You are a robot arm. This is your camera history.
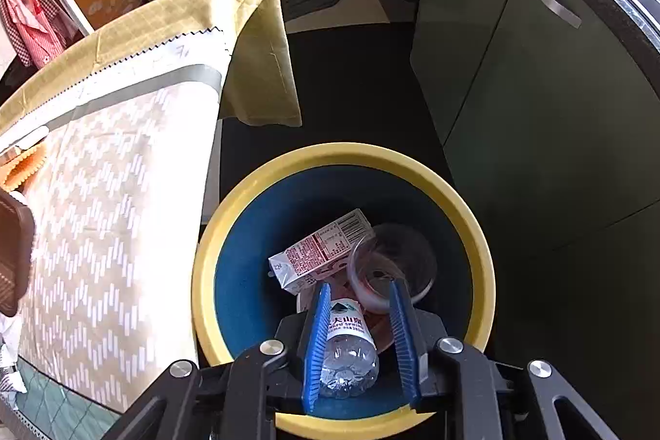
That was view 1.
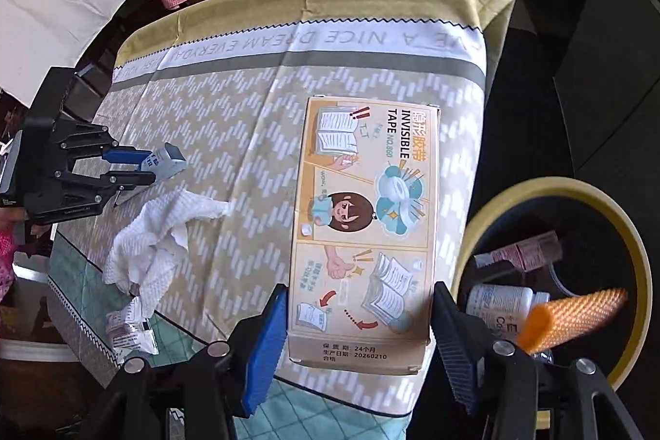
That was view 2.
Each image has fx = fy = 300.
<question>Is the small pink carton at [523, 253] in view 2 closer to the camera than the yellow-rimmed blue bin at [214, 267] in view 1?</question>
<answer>no</answer>
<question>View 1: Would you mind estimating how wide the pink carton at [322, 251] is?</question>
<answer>about 5 centimeters</answer>
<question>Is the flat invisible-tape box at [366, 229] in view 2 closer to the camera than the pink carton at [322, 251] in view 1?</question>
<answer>yes</answer>
